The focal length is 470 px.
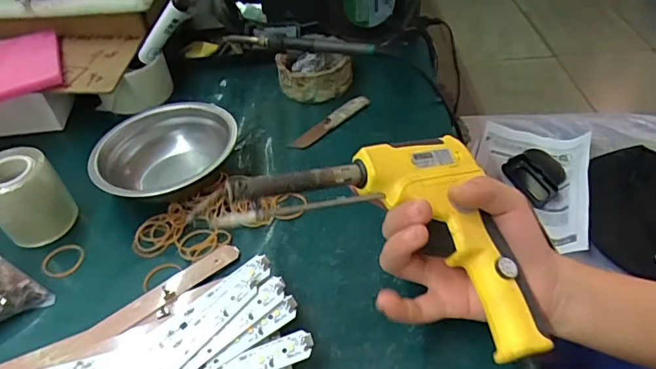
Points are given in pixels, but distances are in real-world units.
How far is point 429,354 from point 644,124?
3.196 ft

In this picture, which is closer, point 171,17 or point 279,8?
point 171,17

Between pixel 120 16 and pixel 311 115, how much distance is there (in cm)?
25.1

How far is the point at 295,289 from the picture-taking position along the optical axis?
35.7cm

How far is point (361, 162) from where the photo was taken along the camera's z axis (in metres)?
0.304

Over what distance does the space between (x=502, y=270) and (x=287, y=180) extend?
0.455 feet

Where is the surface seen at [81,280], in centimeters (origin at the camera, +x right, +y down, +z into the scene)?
(-19.6, 7.6, 37.7)

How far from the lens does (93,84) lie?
489 millimetres

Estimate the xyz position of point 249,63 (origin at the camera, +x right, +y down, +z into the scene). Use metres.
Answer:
(-0.100, -0.155, 0.603)

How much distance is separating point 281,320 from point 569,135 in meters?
0.903

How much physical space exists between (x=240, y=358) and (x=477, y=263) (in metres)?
0.160

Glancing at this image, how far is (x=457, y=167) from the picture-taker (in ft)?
1.051

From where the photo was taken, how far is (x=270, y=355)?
0.300 meters

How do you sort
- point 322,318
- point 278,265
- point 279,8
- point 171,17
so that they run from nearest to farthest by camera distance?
point 322,318, point 278,265, point 171,17, point 279,8

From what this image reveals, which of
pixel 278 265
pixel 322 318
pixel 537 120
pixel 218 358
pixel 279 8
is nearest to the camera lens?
pixel 218 358

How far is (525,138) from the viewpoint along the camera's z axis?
1033 millimetres

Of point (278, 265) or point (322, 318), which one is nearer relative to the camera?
point (322, 318)

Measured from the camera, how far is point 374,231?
38.4 centimetres

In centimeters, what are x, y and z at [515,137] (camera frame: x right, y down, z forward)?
(41.0, -10.4, 103.4)

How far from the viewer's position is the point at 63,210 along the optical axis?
410mm

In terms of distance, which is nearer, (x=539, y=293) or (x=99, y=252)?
(x=539, y=293)

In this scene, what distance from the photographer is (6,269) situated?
1.168 ft

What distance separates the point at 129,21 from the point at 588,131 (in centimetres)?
88.0
